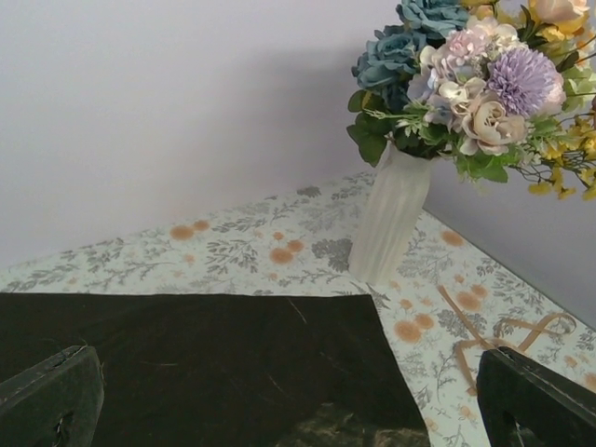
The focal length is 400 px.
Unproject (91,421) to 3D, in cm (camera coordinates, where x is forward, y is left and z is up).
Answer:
(9.0, 4.7, -4.5)

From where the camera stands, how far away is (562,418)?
69 millimetres

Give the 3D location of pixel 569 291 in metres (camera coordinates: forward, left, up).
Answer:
(0.777, -0.514, -0.129)

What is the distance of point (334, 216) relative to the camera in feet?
2.709

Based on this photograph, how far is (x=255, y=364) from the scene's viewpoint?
0.526 metres

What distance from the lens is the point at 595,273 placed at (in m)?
0.733

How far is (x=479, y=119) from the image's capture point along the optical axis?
0.367 metres

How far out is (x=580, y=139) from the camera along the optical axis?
425 mm

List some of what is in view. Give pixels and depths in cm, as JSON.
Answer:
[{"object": "white ribbed vase", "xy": [394, 224], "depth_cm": 59.9}]

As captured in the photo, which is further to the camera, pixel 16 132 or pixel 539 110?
pixel 16 132

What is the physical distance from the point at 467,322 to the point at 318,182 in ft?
1.397

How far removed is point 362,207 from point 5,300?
65.0 centimetres

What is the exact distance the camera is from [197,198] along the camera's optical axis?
0.730 m

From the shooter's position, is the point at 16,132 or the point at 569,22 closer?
the point at 569,22

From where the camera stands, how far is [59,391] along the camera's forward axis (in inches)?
2.99

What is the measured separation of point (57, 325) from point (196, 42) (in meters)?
0.429

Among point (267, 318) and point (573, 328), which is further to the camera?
point (573, 328)

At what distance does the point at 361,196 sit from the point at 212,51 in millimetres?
456
